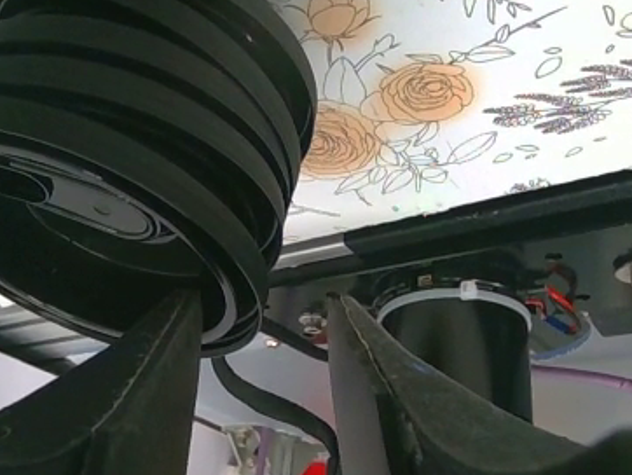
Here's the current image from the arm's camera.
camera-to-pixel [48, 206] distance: 0.168 m
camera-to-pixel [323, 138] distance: 0.227 m
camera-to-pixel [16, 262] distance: 0.179 m
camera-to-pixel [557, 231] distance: 0.262 m
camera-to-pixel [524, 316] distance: 0.283 m
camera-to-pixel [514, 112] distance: 0.207 m
